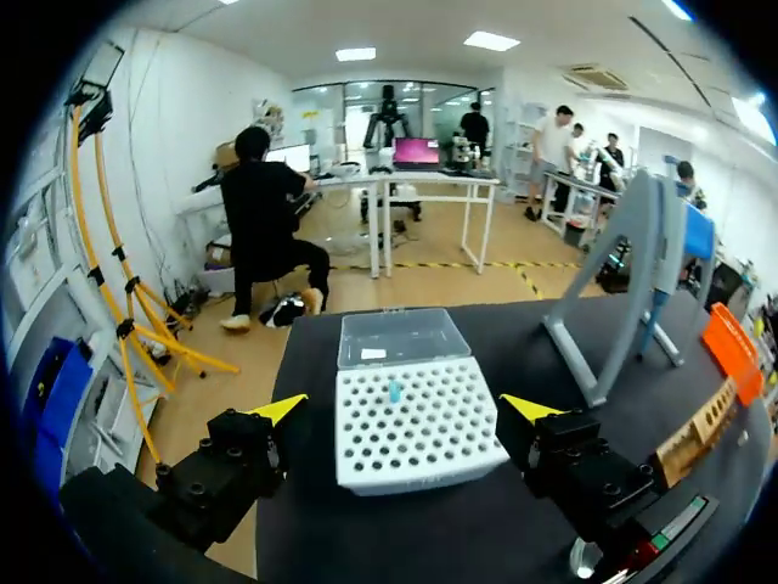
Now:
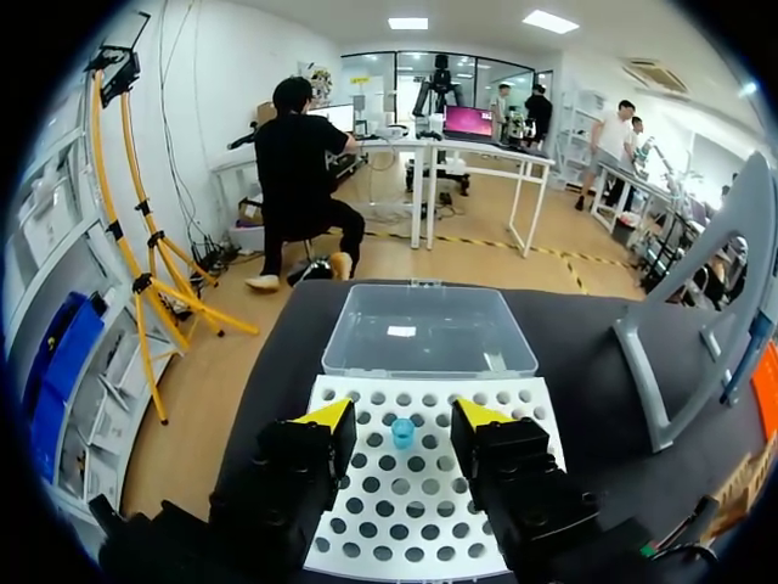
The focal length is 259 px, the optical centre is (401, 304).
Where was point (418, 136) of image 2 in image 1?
[370, 172]
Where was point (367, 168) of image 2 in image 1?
[323, 203]
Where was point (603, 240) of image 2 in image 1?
[555, 245]
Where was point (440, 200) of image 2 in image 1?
[395, 228]
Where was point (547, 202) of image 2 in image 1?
[497, 217]
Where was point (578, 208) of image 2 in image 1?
[529, 218]
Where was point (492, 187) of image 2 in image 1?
[443, 210]
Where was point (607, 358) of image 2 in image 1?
[540, 345]
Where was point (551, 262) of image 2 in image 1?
[505, 274]
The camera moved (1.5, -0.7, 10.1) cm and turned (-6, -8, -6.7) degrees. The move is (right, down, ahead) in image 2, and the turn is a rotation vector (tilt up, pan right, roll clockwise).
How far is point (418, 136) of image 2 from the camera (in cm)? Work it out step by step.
In image 1: (370, 172)
Lens distortion: too large to triangulate
Depth: about 127.9 cm
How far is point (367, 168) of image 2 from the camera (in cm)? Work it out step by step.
In image 1: (323, 203)
Lens distortion: too large to triangulate
Depth: about 339.7 cm
